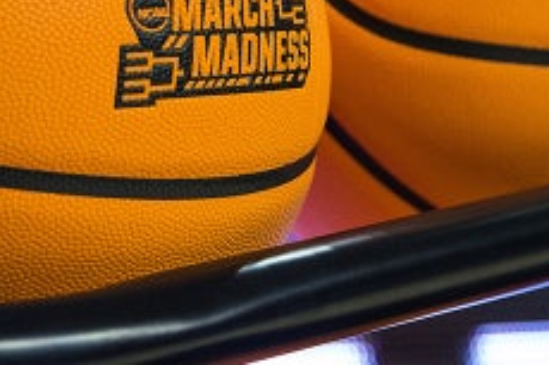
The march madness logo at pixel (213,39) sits 0.750 metres from the camera.
